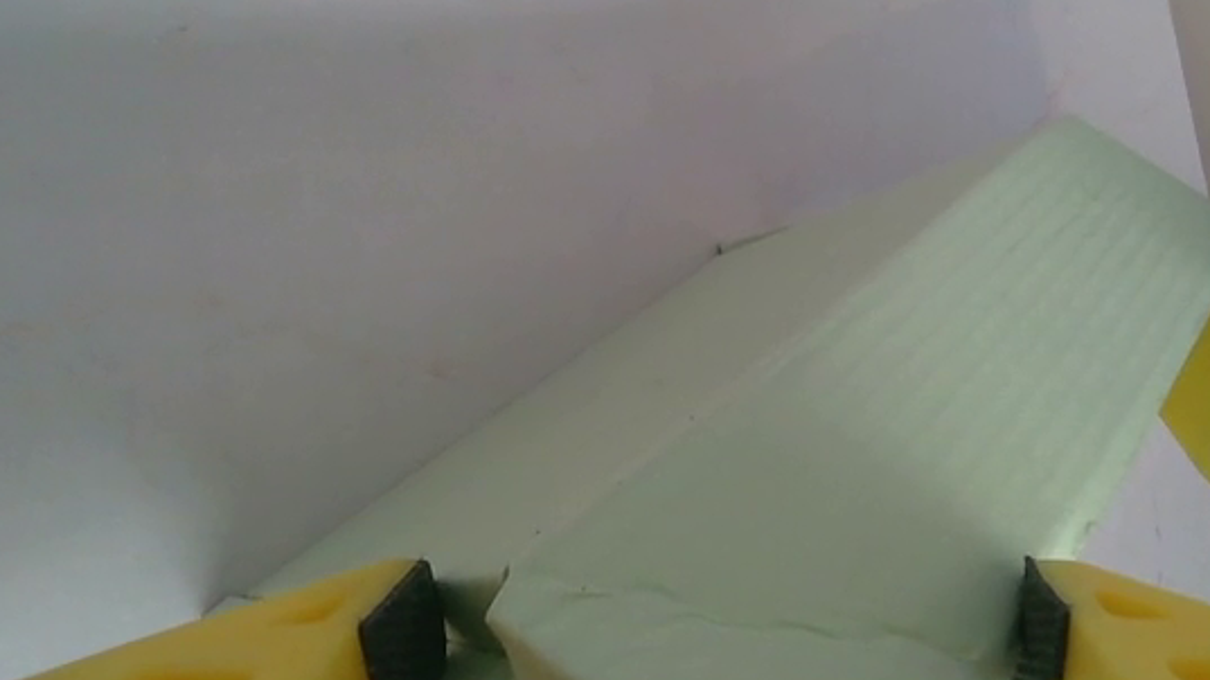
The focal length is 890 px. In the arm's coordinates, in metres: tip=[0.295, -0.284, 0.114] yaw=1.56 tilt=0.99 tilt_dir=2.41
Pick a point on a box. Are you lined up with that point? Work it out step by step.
Box: pixel (839, 487)
Spot straight below the gripper: (719, 609)
Error right in the image ≈ 0.014 m
Error up in the image ≈ 0.012 m
Image right, in the arm's axes = (cos(yaw), sin(yaw)) = (cos(1.56), sin(1.56)) = (0.011, 1.000)
Image up, in the arm's axes = (-sin(yaw), cos(yaw)) = (-1.000, 0.011)
Move = error right × image right + error up × image up = 0.014 × (0.011, 1.000) + 0.012 × (-1.000, 0.011) = (-0.012, 0.014) m
New position = tip + move = (0.295, -0.284) + (-0.012, 0.014) = (0.283, -0.270) m
Distance to move = √((-0.012)² + 0.014²) = 0.018 m
Lined up (within 0.02 m)? 0.018 < 0.02, so yes
